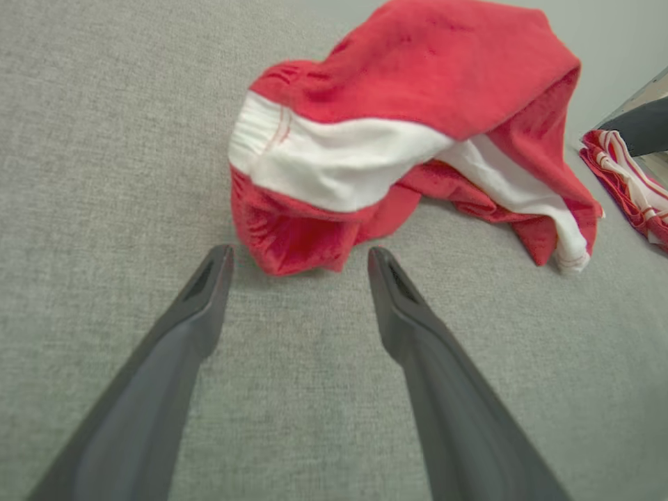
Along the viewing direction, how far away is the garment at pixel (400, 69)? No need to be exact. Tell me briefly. Looks like 4 inches.
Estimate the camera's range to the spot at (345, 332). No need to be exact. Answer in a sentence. That's 5 inches.
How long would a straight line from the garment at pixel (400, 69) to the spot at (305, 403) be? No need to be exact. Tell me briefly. About 5 inches.
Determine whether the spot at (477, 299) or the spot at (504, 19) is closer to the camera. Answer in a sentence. It looks like the spot at (504, 19) is nearer.
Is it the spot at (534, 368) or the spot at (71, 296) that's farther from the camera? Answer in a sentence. The spot at (534, 368) sits farther back.
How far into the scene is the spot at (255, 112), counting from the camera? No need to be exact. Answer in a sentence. The spot at (255, 112) sits about 4 inches away.
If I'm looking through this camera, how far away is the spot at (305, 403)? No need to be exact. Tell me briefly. Roughly 5 inches from the viewpoint.
